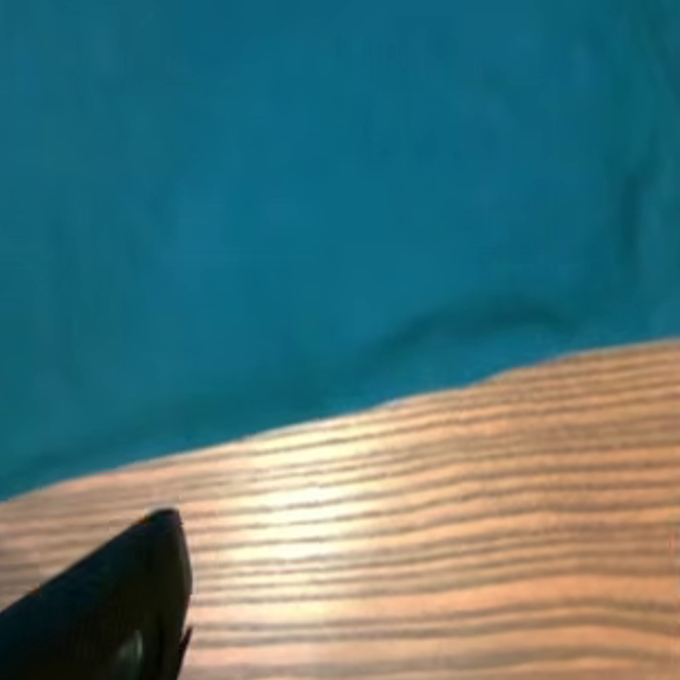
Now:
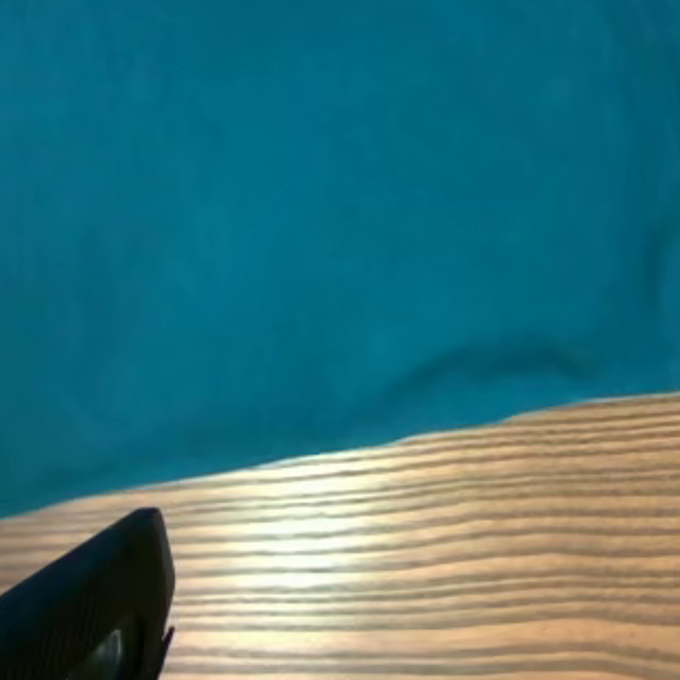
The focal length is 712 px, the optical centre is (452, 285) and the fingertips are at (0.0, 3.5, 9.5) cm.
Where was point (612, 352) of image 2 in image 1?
[593, 305]
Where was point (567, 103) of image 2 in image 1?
[537, 52]
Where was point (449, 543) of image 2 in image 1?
[440, 506]
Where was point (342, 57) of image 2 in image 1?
[310, 17]
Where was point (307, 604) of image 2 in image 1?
[302, 574]
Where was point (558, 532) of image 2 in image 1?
[549, 490]
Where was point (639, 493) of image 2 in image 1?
[628, 446]
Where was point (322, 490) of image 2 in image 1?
[311, 460]
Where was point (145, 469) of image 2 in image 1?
[131, 448]
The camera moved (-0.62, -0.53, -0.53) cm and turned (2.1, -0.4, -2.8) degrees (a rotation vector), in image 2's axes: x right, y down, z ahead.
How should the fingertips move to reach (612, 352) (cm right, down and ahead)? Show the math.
In image 1: (593, 305)
Lens distortion: small
Corrected for the turn = (593, 305) rotated by (-2.1, 0.4, 2.8) degrees = (597, 338)
Parallax in x = 597 − 612 = -15 px
Pixels from centre = 597 − 452 = 145 px
Depth = (focal length × move right − pixels from centre × move ahead) / parallax = (712 × (-0.62) − 145 × (-0.53)) / (-15) = (-441.44 − (-76.85)) / (-15) = -364.59 / (-15) = 24.3 cm
Right of the camera = (x − centre x) × depth / focal length = (612 − 452) × 24.3 / 712 = 5.5 cm
Down from the camera = (y − centre y) × depth / focal length = (352 − 285) × 24.3 / 712 = 2.3 cm
Offset = (right, down, depth) − fingertips = (5.5, 2.3, 24.3) − (0.0, 3.5, 9.5) = (5.5, -1.2, 14.8) cm
Between the fingers? no
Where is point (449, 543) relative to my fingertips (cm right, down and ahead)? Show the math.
In image 1: (440, 506)
Lens distortion: small
Corrected for the turn = (440, 506) rotated by (-2.1, 0.4, 2.8) degrees = (433, 534)
Parallax in x = 433 − 449 = -16 px
Pixels from centre = 433 − 452 = -19 px
Depth = (focal length × move right − pixels from centre × move ahead) / parallax = (712 × (-0.62) − (-19) × (-0.53)) / (-16) = (-441.44 − 10.07) / (-16) = -451.51 / (-16) = 28.2 cm
Right of the camera = (x − centre x) × depth / focal length = (449 − 452) × 28.2 / 712 = -0.1 cm
Down from the camera = (y − centre y) × depth / focal length = (543 − 285) × 28.2 / 712 = 10.2 cm
Offset = (right, down, depth) − fingertips = (-0.1, 10.2, 28.2) − (0.0, 3.5, 9.5) = (-0.1, 6.7, 18.7) cm
Between the fingers? no
